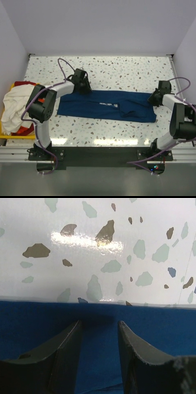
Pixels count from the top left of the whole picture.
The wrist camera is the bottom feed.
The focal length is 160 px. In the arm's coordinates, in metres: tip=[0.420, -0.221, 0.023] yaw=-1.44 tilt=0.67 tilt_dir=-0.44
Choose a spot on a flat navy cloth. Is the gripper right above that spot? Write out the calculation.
Flat navy cloth: at (179, 328)
Going straight down, the gripper lands at: (95, 318)
Error right in the image ≈ 0.116 m
Error up in the image ≈ -0.033 m
Image right, in the arm's axes = (cos(yaw), sin(yaw)) = (cos(-1.44), sin(-1.44)) = (0.130, -0.991)
Image up, in the arm's axes = (-sin(yaw), cos(yaw)) = (0.991, 0.130)
Move = error right · image right + error up · image up = 0.116 · (0.130, -0.991) + (-0.033) · (0.991, 0.130) = (-0.018, -0.119) m
New position = tip + move = (0.420, -0.221) + (-0.018, -0.119) = (0.402, -0.340) m
Distance to move = √((-0.018)² + (-0.119)²) = 0.120 m
Lined up (within 0.02 m)? 0.120 ≥ 0.02, so no
